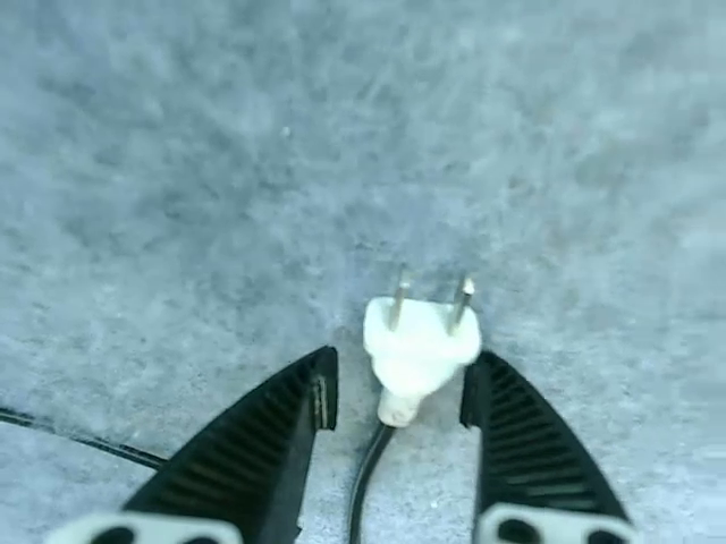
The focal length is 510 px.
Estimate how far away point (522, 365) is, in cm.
12.1
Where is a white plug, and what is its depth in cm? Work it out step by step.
Position in the image: (420, 340)
Opposite edges: (369, 352), (480, 336)
Apparent size = sqrt((480 - 369)**2 + (352 - 336)**2) = 112 px
Physical size ~ 2.4 cm
Depth = focal length * physical size / apparent size = 510 * 2.4 / 112 = 10.9 cm
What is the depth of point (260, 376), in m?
0.13
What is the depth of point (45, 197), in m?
0.10
